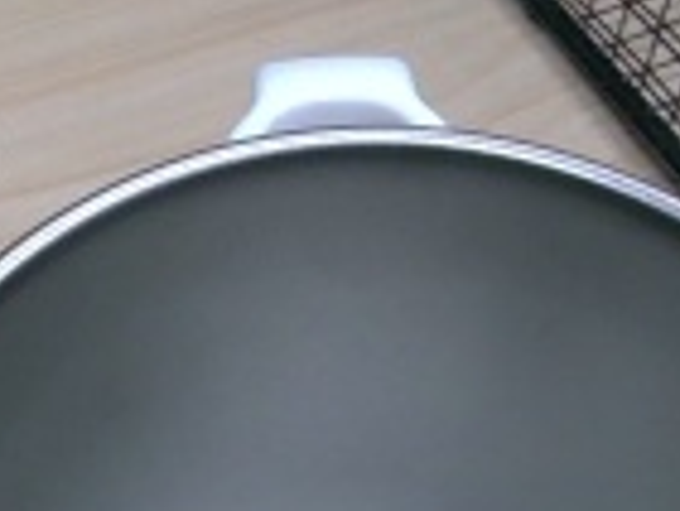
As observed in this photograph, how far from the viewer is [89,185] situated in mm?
259

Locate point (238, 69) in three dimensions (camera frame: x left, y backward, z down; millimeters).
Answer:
(28, -287, -49)

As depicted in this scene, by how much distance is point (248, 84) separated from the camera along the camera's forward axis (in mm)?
283

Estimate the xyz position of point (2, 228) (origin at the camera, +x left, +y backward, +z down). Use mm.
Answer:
(81, -249, -6)

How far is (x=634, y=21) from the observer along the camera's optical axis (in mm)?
298

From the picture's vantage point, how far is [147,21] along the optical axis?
30.2 cm

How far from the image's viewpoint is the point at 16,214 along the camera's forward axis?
25.2 cm

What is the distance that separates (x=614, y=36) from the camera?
29.0 centimetres

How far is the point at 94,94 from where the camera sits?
0.28 meters

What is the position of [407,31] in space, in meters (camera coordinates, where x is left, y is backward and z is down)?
(-0.018, -0.297, -0.060)

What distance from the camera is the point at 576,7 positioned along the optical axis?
302 mm

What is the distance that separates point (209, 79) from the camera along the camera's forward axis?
285mm
